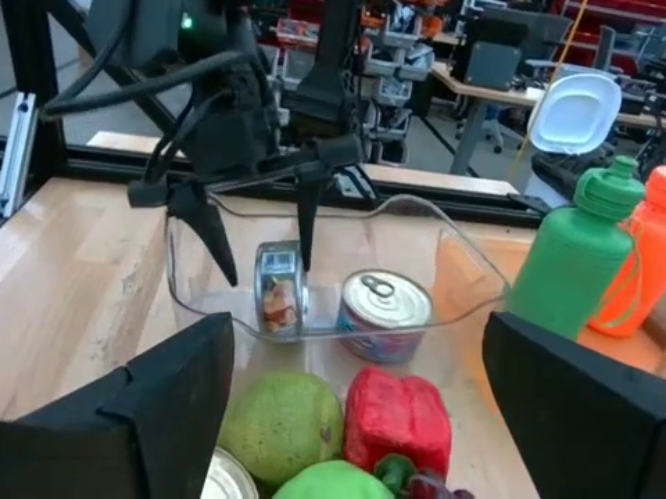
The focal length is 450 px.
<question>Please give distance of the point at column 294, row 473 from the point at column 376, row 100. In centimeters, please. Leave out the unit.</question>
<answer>211</answer>
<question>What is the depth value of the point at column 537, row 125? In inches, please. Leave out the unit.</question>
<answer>81</answer>
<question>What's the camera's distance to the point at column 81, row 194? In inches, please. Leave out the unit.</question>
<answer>22</answer>
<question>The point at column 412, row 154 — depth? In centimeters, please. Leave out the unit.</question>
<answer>332</answer>
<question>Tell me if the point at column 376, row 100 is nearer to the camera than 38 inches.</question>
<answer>No.</answer>
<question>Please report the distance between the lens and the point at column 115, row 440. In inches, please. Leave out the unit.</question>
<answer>2</answer>
